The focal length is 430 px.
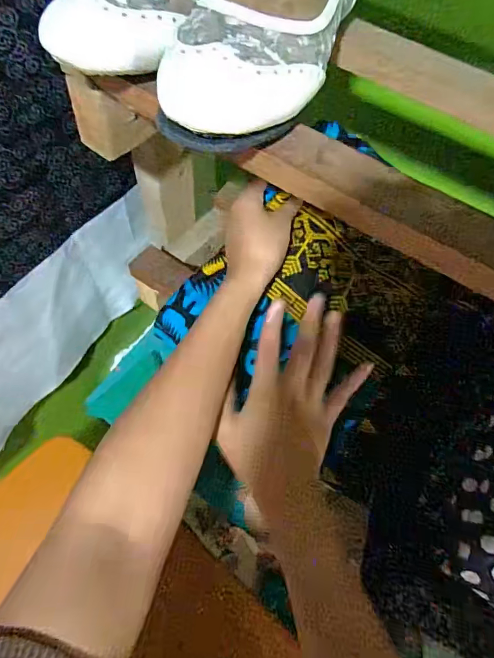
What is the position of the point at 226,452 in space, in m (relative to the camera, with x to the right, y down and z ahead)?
(-0.016, 0.095, 0.349)

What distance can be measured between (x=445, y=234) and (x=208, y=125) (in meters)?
0.138

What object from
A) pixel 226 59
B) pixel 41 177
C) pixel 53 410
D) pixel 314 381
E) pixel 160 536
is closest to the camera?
pixel 226 59

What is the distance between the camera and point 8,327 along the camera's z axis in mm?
498

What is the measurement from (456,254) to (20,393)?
1.852ft

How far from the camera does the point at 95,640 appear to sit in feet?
0.755

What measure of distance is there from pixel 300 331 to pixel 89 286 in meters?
0.360

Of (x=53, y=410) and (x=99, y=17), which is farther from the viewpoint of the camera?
(x=53, y=410)

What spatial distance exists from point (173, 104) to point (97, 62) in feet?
0.195

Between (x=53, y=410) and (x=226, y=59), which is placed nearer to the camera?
(x=226, y=59)

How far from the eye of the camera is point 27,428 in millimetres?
684

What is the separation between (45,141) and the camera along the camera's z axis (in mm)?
393

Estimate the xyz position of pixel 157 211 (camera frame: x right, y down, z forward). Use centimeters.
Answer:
(-10.5, -14.0, 49.4)

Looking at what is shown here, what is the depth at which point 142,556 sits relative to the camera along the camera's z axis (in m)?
0.258

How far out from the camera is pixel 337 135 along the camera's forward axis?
1.198 ft

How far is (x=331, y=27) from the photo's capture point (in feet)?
0.797

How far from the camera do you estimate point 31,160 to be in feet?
1.290

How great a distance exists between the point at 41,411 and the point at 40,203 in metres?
0.390

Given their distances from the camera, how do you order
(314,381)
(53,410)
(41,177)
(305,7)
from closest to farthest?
(305,7)
(314,381)
(41,177)
(53,410)

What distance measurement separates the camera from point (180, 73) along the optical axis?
20.0cm

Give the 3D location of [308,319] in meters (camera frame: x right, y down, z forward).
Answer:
(0.050, -0.009, 0.355)

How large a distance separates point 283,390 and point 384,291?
14.3 cm
